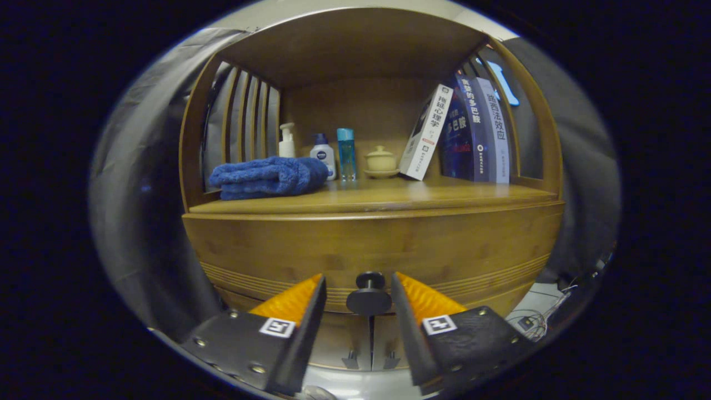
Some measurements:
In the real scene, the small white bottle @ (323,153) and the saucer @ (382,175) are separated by 154 millimeters, point to point.
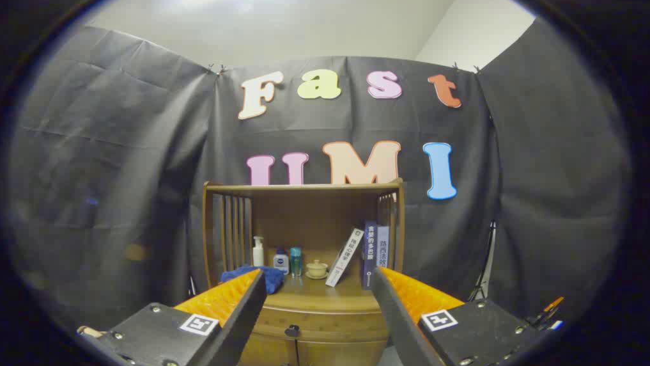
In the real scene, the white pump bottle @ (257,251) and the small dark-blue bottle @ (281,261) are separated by 103 millimeters, point to point.
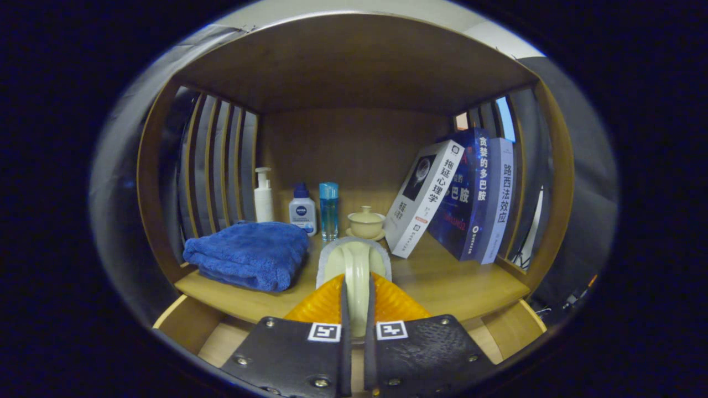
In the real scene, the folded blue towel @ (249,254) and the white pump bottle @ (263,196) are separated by 213 millimeters, point to point.
